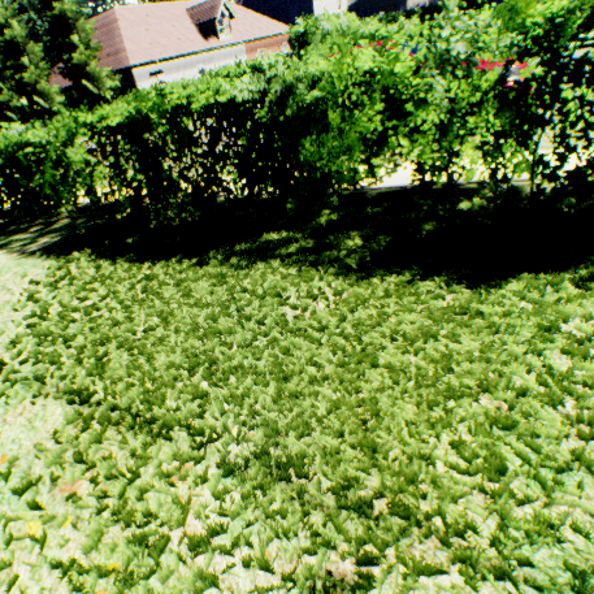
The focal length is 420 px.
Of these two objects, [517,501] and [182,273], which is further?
[182,273]

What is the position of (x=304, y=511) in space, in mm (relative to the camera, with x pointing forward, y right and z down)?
(1957, 32, 1045)

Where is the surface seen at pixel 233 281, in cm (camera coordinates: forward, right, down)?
(433, -69, -15)

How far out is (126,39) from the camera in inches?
1254

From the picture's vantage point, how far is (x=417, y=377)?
2678 millimetres

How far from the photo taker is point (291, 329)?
11.1 ft

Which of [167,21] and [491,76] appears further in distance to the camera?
[167,21]

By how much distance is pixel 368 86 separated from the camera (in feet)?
14.8

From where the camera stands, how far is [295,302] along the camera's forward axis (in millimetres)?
3779

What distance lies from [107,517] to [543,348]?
2789mm

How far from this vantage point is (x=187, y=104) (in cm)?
541

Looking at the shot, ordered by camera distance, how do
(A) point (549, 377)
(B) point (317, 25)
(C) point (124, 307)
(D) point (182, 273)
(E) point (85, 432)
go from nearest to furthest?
(A) point (549, 377)
(E) point (85, 432)
(C) point (124, 307)
(D) point (182, 273)
(B) point (317, 25)

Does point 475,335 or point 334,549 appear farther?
point 475,335

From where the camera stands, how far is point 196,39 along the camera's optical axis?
3692 cm

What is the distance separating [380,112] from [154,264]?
519 cm

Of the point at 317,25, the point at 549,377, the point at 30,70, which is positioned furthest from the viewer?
the point at 30,70

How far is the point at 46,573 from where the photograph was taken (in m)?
1.89

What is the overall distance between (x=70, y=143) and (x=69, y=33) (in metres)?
27.9

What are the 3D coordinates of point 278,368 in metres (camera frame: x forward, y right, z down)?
(2.90, -0.14, 0.51)

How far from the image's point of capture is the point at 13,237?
8.17 meters

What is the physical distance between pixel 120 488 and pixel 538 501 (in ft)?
6.93

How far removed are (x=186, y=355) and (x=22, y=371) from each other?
5.62ft

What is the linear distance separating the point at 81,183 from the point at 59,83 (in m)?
35.4
